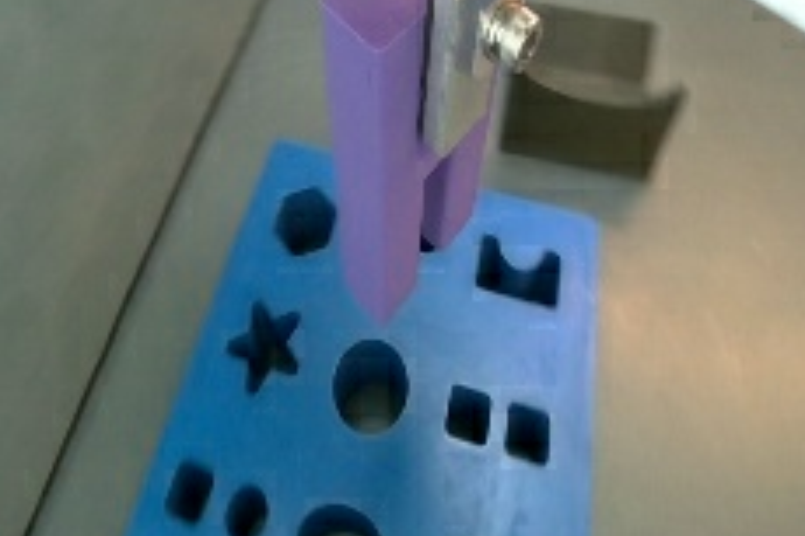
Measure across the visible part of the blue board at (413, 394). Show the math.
Actual span ≈ 22.9 cm
Edge pixels: (184, 388), (590, 399)
Span in pixels = √((590 − 184)² + (399 − 388)²) = 406 px
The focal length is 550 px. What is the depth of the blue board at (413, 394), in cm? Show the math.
Depth = focal length × actual span ÷ span in pixels = 550 × 22.9 ÷ 406 = 31.0 cm
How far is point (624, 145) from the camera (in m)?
0.412
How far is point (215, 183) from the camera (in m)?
0.444
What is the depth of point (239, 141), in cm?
46.4
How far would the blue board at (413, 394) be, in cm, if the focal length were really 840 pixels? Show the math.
Depth = focal length × actual span ÷ span in pixels = 840 × 22.9 ÷ 406 = 47.4 cm
